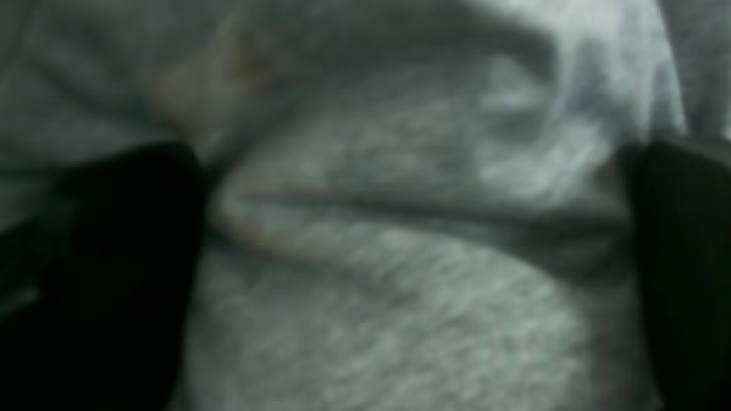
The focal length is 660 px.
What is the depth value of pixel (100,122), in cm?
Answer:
Roughly 10.9 cm
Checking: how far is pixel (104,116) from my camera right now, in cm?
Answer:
Roughly 10.9 cm
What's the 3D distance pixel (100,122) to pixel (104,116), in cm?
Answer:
Roughly 0.1 cm
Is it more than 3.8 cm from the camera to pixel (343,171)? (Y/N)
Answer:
Y
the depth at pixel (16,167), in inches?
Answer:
Roughly 4.4 in
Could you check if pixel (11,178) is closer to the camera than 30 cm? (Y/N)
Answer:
Y
